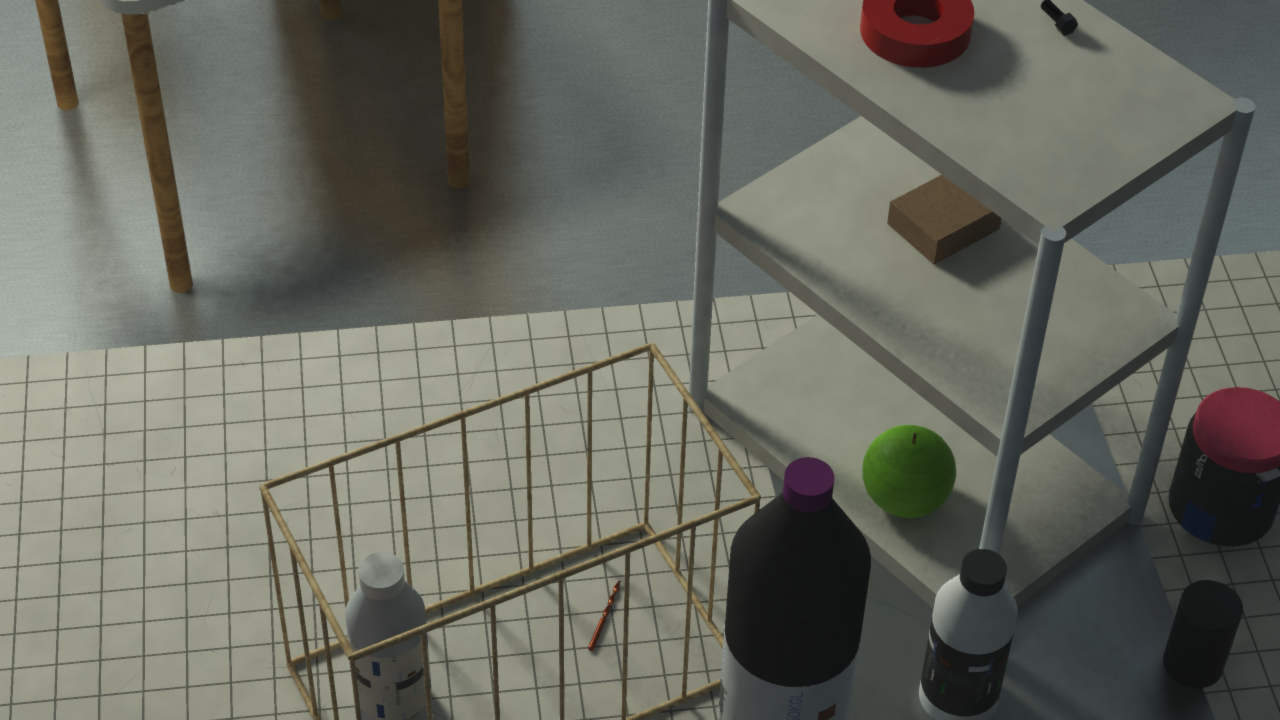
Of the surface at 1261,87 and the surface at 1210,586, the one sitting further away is the surface at 1261,87.
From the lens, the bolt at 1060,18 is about 1.6 meters away.
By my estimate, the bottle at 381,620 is 1.6 meters from the camera.
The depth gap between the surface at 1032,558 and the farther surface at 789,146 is 1.4 meters.
